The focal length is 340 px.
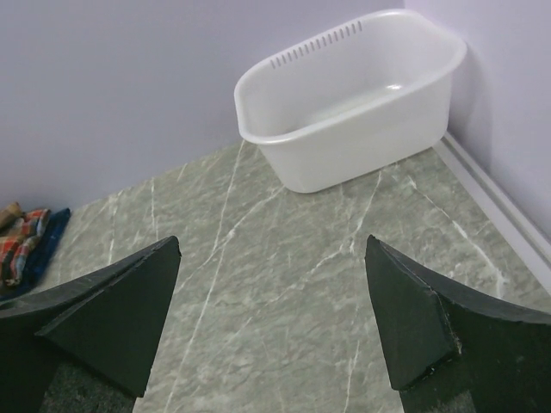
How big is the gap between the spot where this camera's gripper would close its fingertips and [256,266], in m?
0.39

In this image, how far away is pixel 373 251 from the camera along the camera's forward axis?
136 millimetres

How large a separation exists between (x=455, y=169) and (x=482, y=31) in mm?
188

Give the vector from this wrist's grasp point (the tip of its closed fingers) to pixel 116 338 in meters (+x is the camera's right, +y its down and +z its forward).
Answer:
(-0.042, 0.019, -0.054)

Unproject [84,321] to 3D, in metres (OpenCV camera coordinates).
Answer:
(-0.047, 0.028, 0.080)

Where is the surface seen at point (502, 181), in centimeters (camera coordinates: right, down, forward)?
(32.6, -3.4, 49.7)

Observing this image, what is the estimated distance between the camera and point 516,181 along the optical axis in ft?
1.51

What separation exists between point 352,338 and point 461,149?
34.6 cm

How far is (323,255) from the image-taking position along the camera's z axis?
494 millimetres

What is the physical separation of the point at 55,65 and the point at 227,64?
0.32m

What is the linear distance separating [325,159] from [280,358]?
0.933ft

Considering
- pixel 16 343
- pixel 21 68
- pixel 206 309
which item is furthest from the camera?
pixel 21 68

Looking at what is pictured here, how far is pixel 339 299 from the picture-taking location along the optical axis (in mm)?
440

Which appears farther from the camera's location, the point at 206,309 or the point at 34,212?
the point at 34,212

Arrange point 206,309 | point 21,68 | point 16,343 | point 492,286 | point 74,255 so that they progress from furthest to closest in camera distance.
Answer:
point 74,255, point 21,68, point 206,309, point 492,286, point 16,343

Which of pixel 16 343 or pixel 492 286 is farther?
pixel 492 286

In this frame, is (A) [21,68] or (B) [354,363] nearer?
(B) [354,363]

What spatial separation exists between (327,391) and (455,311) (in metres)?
0.35

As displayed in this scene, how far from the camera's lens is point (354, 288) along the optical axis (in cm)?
44.3

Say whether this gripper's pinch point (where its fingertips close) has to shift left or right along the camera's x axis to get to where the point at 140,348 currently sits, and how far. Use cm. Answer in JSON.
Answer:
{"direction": "left", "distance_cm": 4.1}

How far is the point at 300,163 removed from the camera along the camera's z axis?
20.21 inches

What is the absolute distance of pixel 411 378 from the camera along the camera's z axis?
9.5cm

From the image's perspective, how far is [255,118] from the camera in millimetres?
620

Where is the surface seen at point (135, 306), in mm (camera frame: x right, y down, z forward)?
(-47, 32, 107)

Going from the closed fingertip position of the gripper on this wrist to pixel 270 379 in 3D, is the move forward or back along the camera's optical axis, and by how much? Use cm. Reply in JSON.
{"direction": "forward", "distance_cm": 25.7}

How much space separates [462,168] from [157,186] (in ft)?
2.04

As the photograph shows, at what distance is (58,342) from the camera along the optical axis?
0.07 meters
